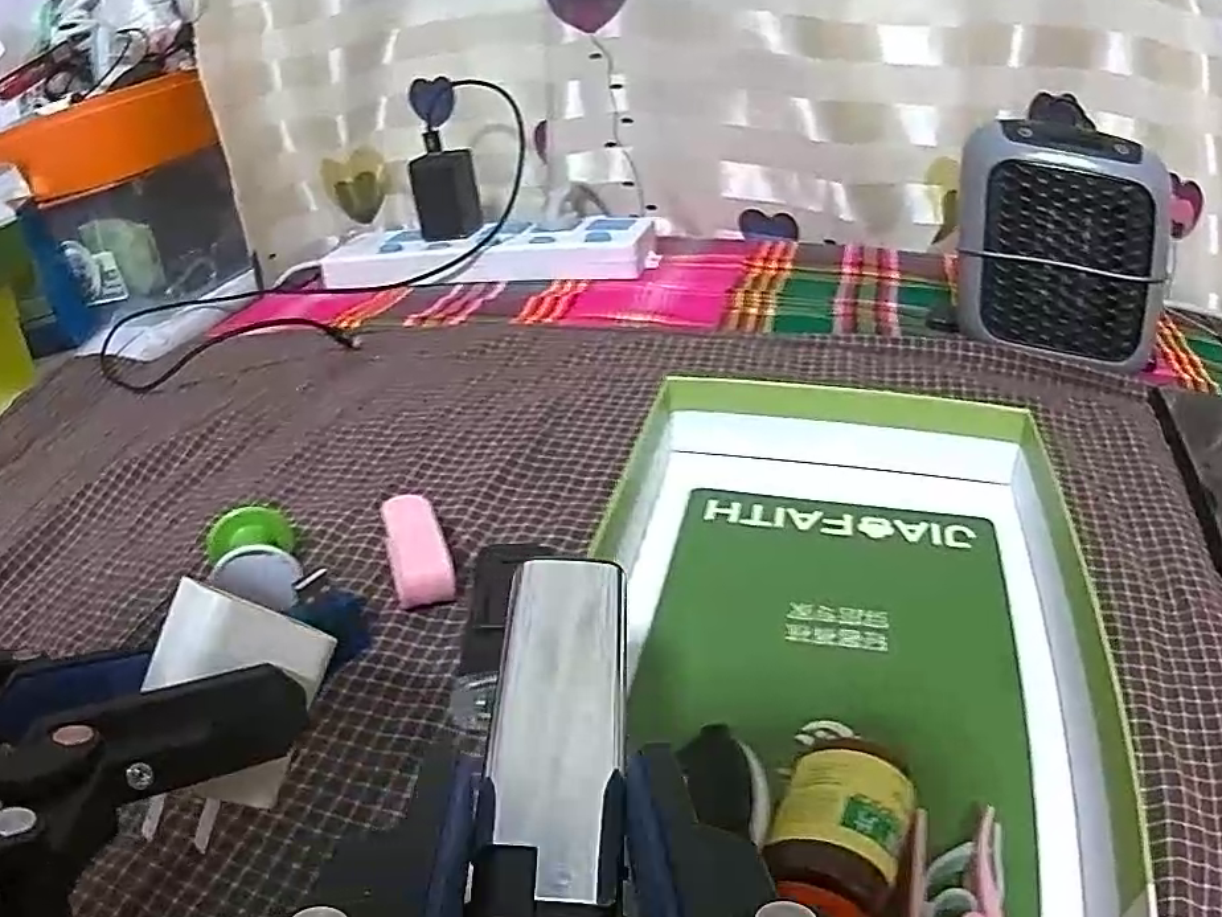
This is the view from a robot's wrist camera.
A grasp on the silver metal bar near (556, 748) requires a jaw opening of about 0.8 in.
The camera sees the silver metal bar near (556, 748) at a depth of 5.0 in.
